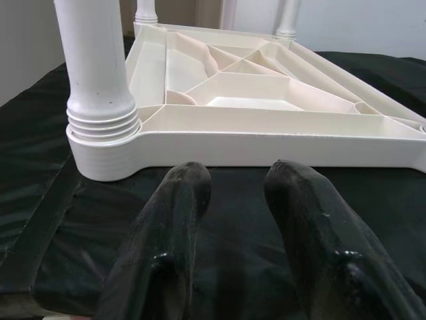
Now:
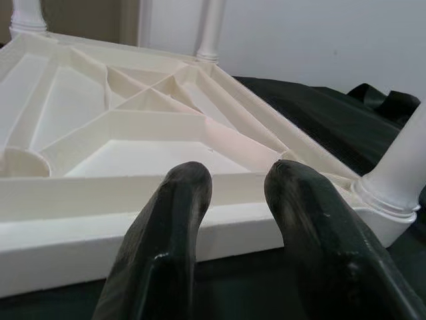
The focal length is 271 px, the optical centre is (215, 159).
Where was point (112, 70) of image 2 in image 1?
[211, 47]
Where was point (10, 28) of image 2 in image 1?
[134, 22]
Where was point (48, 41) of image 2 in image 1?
[160, 30]
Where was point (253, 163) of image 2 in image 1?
[330, 111]
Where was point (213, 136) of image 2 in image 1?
[296, 92]
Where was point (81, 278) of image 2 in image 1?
[220, 160]
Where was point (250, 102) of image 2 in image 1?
[328, 68]
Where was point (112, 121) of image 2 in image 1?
[220, 80]
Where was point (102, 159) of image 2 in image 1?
[215, 105]
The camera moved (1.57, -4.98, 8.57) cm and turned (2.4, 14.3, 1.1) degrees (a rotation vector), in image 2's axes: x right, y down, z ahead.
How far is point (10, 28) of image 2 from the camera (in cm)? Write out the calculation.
Same point in image 1: (134, 22)
Lens distortion: small
Corrected for the turn = (134, 22) rotated by (-2.4, -14.3, -1.1) degrees = (52, 23)
Shift in x = 52 - 10 = 42 px
Pixels from centre = 52 - 215 = -163 px
Depth = (focal length · move right - pixels from centre · move ahead) / shift = (271 · 1.57 - (-163) · 8.57) / 42 = (425.47 - (-1396.91)) / 42 = 1822.38 / 42 = 43.4 cm
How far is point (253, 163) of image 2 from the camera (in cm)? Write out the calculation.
Same point in image 1: (330, 111)
Lens distortion: small
Corrected for the turn = (330, 111) rotated by (-2.4, -14.3, -1.1) degrees = (255, 124)
Shift in y = 124 - 163 = -39 px
Pixels from centre = 124 - 159 = -35 px
Depth = (focal length · move down - pixels from centre · move ahead) / shift = (271 · (-4.98) - (-35) · 8.57) / (-39) = (-1349.58 - (-299.95)) / (-39) = -1049.63 / (-39) = 26.9 cm
